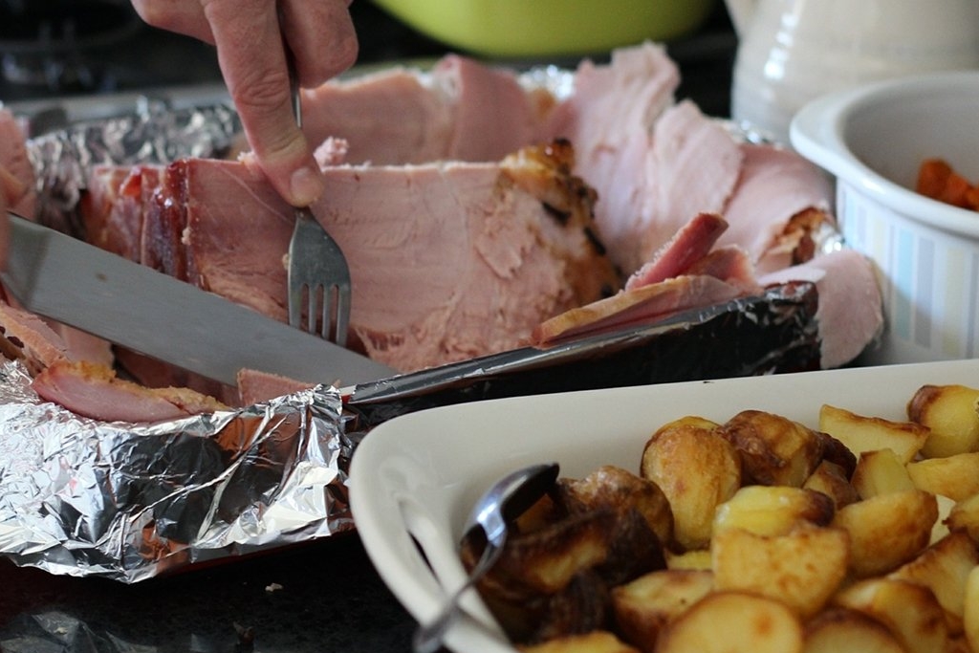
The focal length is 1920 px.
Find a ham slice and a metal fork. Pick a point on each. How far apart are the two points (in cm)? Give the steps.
Ham slice: pixel (401, 245), depth ≈ 85.7 cm
Metal fork: pixel (316, 267), depth ≈ 82.1 cm
Gap in the image plane ≈ 3.8 cm
Depth gap = 85.7 - 82.1 = 3.6 cm
Total distance = √(gap in the image plane² + depth gap²) = √(3.8² + 3.6²) = 5.2 cm
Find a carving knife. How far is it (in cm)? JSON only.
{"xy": [165, 315], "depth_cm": 74.0}
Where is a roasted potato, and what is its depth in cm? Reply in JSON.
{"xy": [783, 565], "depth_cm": 56.2}
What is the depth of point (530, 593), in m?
0.574
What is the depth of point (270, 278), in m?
0.824
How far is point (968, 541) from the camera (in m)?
0.595
